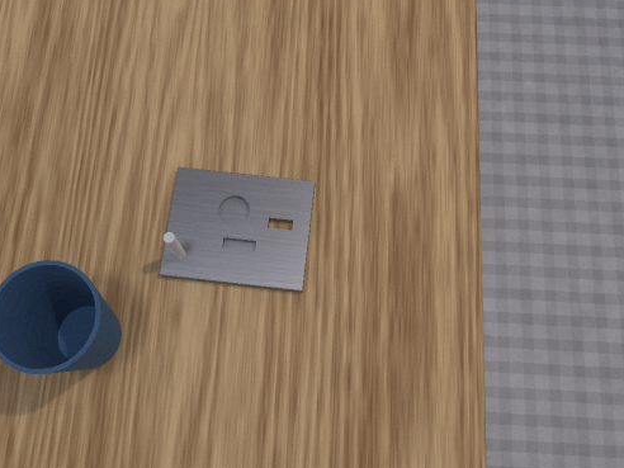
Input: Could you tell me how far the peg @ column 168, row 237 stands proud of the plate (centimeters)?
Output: 5 cm
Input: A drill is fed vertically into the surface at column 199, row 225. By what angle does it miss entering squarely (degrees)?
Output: 0 degrees
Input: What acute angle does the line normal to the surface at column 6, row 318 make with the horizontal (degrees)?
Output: 6 degrees
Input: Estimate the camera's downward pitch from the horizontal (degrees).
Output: 75 degrees
